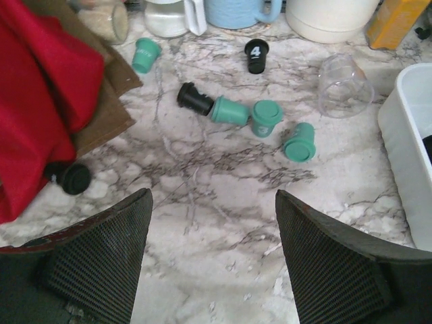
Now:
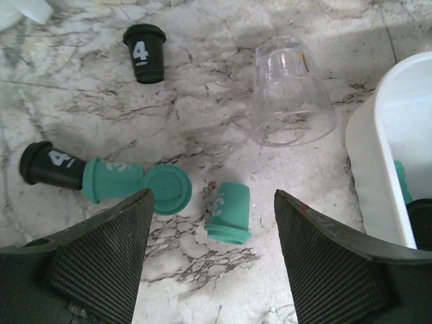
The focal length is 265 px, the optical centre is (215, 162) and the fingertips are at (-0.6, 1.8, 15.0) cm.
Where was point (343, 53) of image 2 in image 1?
[376, 78]
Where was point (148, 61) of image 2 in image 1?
[259, 57]
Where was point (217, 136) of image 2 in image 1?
[292, 106]
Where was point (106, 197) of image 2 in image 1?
[224, 118]
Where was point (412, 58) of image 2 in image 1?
[414, 65]
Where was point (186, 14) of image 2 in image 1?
[278, 46]
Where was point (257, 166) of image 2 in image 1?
[317, 126]
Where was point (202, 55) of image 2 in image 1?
[286, 66]
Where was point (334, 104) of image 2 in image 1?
[370, 102]
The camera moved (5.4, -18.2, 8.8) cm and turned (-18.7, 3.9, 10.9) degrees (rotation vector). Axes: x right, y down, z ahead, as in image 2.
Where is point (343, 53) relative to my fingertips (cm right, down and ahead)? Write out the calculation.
Match in image 1: (376, 78)
Lens distortion: small
With the camera's turn undone = (376, 78) rotated by (18.7, -3.9, -10.9) degrees = (351, -61)
Shift in y = -61 - 53 = -114 px
Pixels from centre = -61 - 162 = -223 px
Depth = (focal length * move down - pixels from centre * move ahead) / shift = (265 * (-18.2) - (-223) * 8.8) / (-114) = (-4823 - (-1962.4)) / (-114) = -2860.6 / (-114) = 25.1 cm
Right of the camera ≈ 12.2 cm
Down from the camera ≈ -10.5 cm
Offset = (right, down, depth) - fingertips = (12.2, -10.5, 25.1) - (-0.6, 1.8, 15.0) = (12.8, -12.3, 10.1) cm
Between the fingers? no
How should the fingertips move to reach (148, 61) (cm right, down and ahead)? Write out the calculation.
Match in image 1: (259, 57)
Lens distortion: small
With the camera's turn undone = (259, 57) rotated by (18.7, -3.9, -10.9) degrees = (214, -68)
Shift in y = -68 - 61 = -129 px
Pixels from centre = -68 - 162 = -230 px
Depth = (focal length * move down - pixels from centre * move ahead) / shift = (265 * (-18.2) - (-230) * 8.8) / (-129) = (-4823 - (-2024)) / (-129) = -2799 / (-129) = 21.7 cm
Right of the camera = (x - centre x) * depth / focal length = (148 - 215) * 21.7 / 265 = -5.5 cm
Down from the camera = (y - centre y) * depth / focal length = (61 - 162) * 21.7 / 265 = -8.3 cm
Offset = (right, down, depth) - fingertips = (-5.5, -8.3, 21.7) - (-0.6, 1.8, 15.0) = (-4.9, -10.1, 6.7) cm
Between the fingers? no
